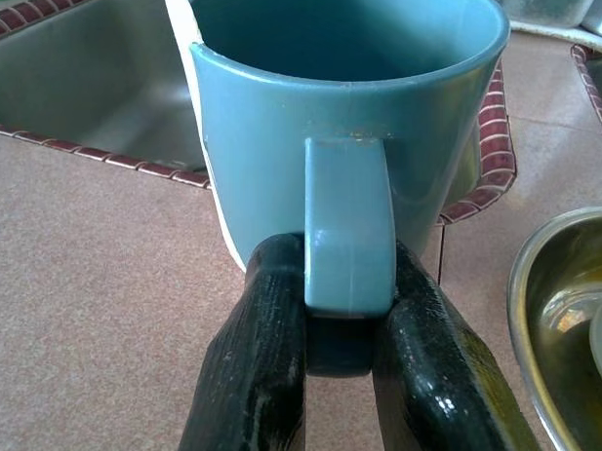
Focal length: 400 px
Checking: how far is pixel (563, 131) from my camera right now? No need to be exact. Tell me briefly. Relative to the camera, pixel (563, 131) sits at a depth of 25 cm.
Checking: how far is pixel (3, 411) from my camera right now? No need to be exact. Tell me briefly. Relative to the camera, pixel (3, 411) sits at a depth of 12 cm.
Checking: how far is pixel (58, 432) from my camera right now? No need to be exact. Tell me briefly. Relative to the camera, pixel (58, 432) sits at a depth of 12 cm.
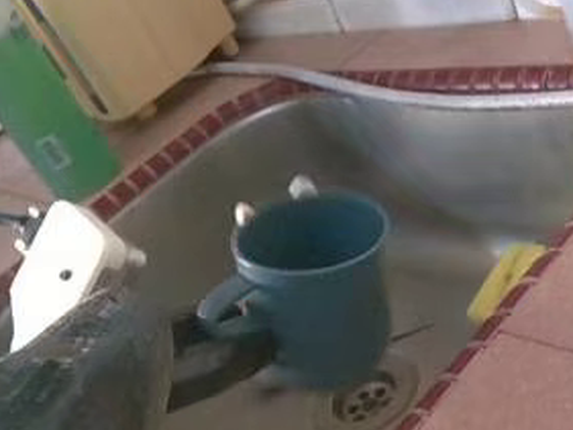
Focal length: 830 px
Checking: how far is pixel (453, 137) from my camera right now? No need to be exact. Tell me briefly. Relative to the camera, pixel (453, 137) sits at a depth of 57 cm.
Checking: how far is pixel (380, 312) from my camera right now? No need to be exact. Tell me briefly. Relative to the camera, pixel (380, 312) sits at a depth of 43 cm.
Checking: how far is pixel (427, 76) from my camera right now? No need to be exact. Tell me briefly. Relative to the camera, pixel (427, 76) sits at a depth of 58 cm.
